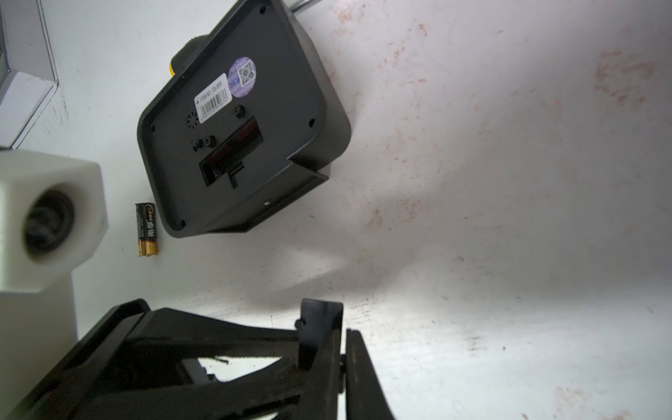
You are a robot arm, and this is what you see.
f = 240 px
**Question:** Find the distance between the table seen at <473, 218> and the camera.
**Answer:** The table seen at <473, 218> sits about 13.1 centimeters away.

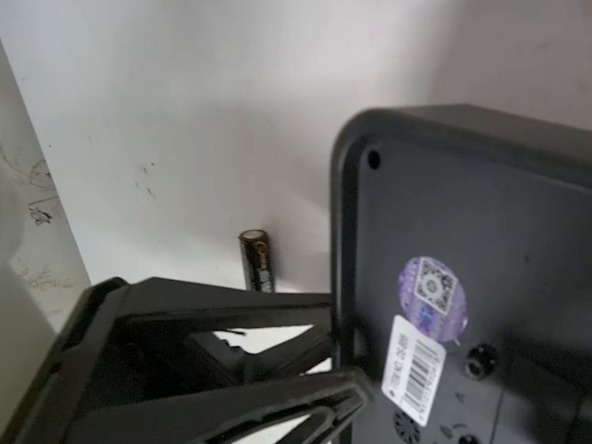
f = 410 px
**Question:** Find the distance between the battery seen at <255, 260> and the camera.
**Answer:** The battery seen at <255, 260> sits about 22.6 centimeters away.

